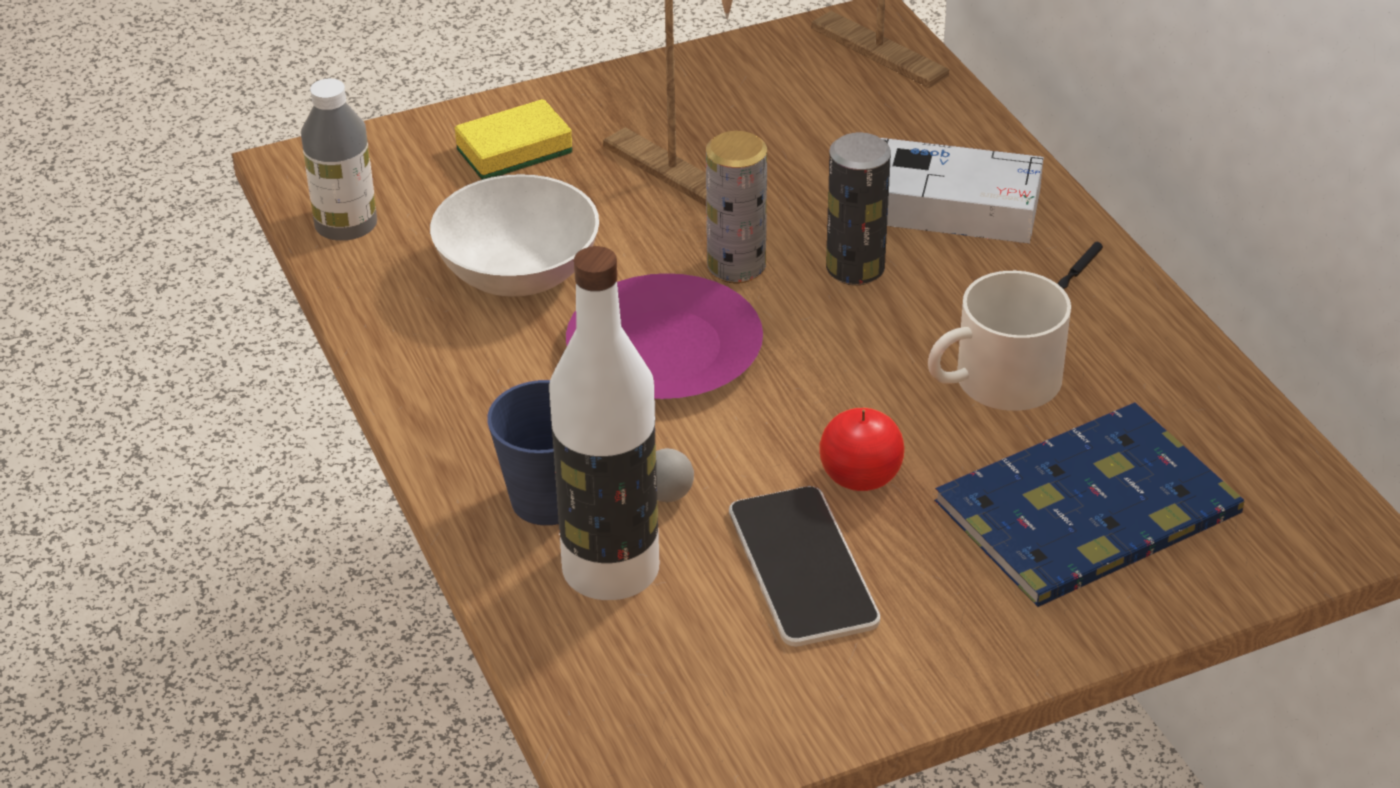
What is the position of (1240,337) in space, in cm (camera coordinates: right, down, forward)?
(49.8, -5.2, 214.1)

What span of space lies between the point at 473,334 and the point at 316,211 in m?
0.21

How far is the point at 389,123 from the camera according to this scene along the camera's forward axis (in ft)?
7.48

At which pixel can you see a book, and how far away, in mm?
(1087, 503), 1841 mm

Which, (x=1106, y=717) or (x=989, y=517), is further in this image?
(x=1106, y=717)

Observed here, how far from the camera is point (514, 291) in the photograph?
2.03 m

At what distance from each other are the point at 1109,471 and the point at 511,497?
0.48 m

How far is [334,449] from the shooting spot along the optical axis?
287.4 centimetres

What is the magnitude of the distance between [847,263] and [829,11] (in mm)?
445

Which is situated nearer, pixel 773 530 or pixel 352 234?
pixel 773 530

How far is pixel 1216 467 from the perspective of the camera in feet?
6.21

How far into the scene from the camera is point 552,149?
222.2 centimetres

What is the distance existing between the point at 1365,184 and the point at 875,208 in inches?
16.14

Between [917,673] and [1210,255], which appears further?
[1210,255]

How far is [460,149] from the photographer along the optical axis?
2.23m

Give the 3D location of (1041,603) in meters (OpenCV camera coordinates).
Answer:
(0.261, 0.160, 1.775)

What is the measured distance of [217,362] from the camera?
3.00 metres

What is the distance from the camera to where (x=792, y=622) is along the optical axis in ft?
5.76

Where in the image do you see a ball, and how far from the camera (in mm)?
[673,475], 1840 mm
